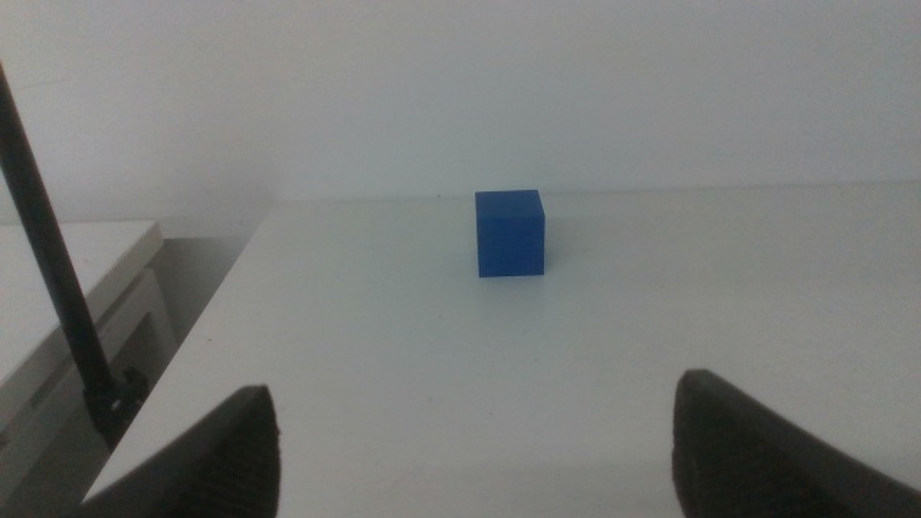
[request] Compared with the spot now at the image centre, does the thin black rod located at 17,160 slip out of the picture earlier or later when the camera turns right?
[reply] earlier
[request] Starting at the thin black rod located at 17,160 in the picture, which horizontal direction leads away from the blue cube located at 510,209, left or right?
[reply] left
